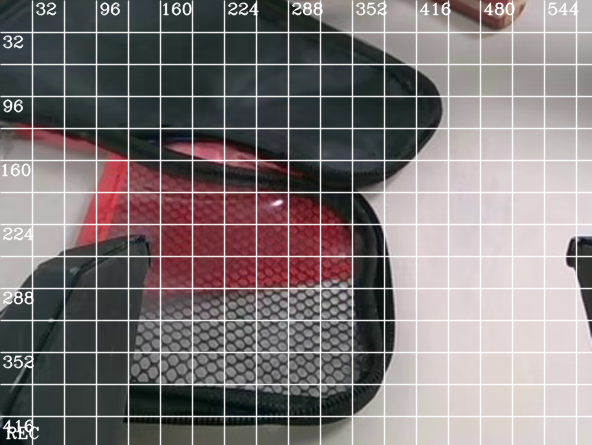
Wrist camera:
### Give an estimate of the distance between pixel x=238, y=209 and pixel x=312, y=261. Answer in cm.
4.0

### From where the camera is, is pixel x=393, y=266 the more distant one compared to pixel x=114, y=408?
yes

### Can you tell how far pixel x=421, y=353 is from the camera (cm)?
23.6

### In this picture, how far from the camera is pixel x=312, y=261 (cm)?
25.6

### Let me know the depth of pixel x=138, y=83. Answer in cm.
34.0

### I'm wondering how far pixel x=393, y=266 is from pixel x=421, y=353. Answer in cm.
4.3

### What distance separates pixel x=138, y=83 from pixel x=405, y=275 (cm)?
17.9

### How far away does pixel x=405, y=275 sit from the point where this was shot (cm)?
26.2

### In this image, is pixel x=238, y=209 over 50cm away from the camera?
no

